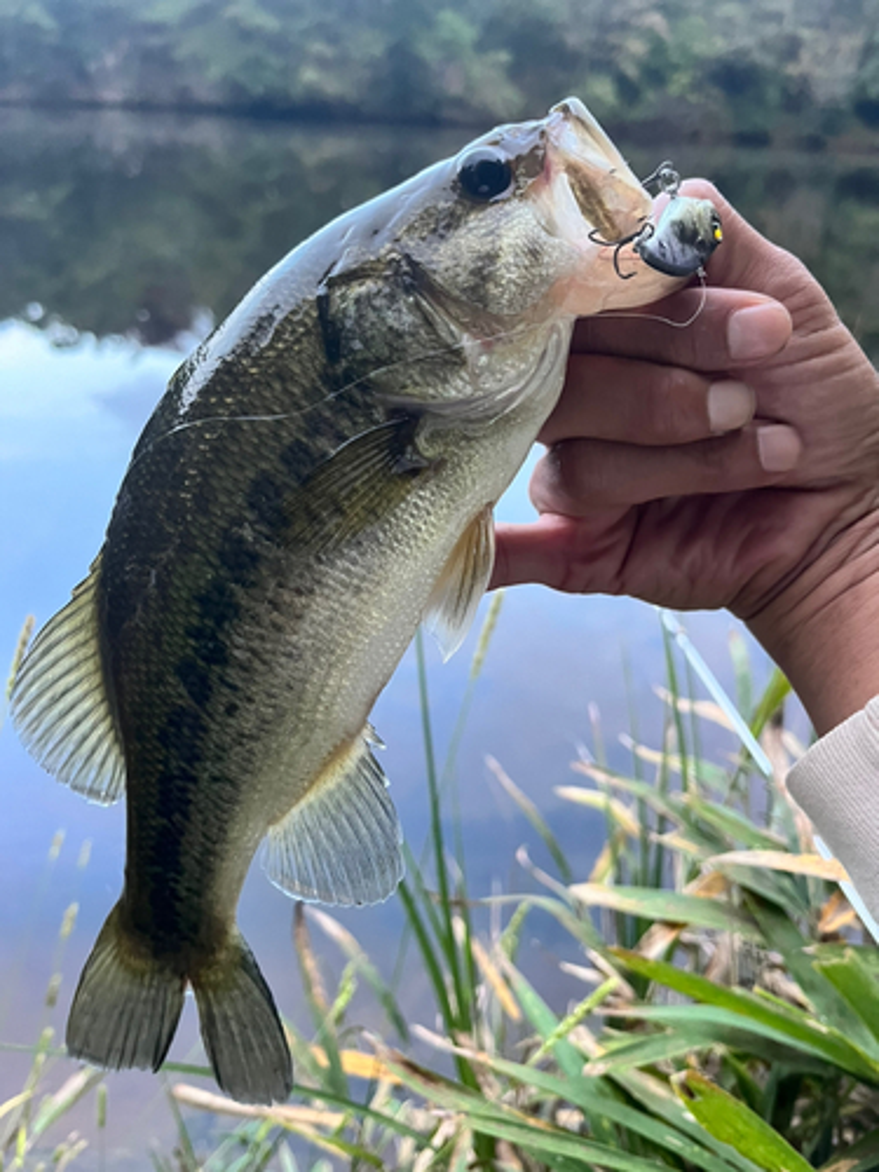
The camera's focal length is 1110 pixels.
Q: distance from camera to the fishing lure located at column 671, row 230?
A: 11 in
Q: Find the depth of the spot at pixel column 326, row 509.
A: 11 in
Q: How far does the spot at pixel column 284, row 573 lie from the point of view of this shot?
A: 11 in
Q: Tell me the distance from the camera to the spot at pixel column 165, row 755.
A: 12 in
